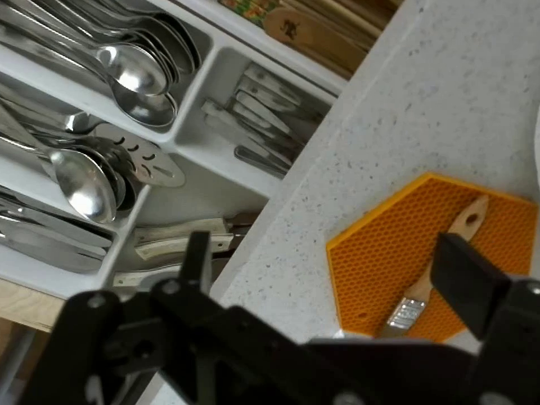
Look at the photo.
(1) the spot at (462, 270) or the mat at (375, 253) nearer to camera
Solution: the spot at (462, 270)
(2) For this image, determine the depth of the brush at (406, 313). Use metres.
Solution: 0.369 m
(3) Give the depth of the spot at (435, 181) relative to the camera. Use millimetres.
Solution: 315 mm
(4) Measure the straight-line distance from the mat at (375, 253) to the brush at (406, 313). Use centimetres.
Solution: 7.0 cm
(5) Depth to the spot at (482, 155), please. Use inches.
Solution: 12.4 in
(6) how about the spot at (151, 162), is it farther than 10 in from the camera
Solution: yes
